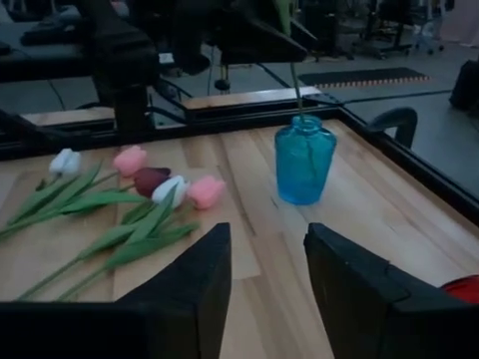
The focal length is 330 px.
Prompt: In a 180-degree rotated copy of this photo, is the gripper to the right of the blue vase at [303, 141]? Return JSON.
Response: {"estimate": "yes"}

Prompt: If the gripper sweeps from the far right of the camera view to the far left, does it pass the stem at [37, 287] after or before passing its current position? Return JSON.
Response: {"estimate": "after"}

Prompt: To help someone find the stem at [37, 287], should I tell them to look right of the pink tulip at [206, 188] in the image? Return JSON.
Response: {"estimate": "no"}

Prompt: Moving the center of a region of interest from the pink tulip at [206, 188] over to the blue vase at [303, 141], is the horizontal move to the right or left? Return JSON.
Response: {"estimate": "right"}

